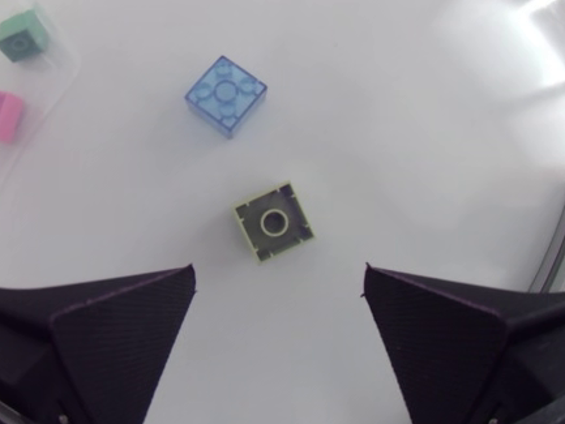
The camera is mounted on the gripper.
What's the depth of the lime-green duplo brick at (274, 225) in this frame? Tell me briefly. 0.146 metres or so.
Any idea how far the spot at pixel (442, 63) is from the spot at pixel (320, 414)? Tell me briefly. 0.271 metres or so.
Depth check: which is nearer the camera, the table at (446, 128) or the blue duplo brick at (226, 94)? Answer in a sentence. It's the blue duplo brick.
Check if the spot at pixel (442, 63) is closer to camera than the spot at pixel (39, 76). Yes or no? No
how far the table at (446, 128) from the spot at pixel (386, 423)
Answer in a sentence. The distance is about 0.230 metres.
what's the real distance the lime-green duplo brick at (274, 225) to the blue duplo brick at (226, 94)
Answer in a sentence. The distance is about 0.071 metres.
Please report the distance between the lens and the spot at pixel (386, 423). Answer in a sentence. It's 0.182 metres away.
